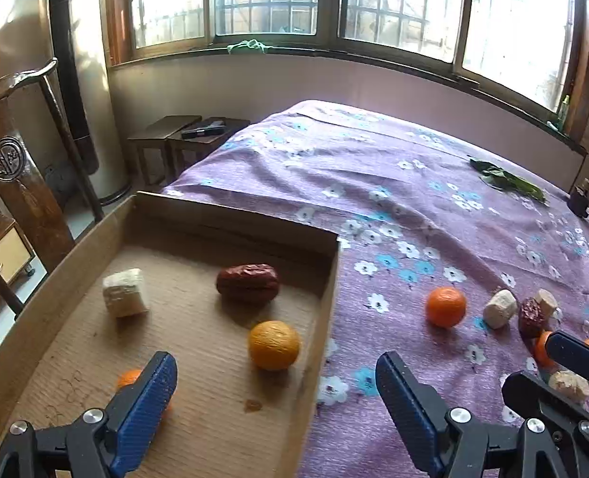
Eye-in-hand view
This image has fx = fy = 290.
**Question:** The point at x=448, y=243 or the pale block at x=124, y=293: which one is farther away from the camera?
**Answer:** the point at x=448, y=243

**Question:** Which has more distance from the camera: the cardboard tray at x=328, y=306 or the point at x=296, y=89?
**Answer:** the point at x=296, y=89

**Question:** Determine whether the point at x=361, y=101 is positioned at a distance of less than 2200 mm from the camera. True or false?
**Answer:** true

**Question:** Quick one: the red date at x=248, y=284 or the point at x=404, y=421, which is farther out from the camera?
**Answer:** the red date at x=248, y=284

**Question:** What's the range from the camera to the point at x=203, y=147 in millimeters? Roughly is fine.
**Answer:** 1216 mm

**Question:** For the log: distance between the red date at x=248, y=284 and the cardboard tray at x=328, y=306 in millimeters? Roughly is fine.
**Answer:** 60 mm

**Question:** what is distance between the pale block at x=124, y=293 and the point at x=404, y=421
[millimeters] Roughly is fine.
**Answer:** 185 mm

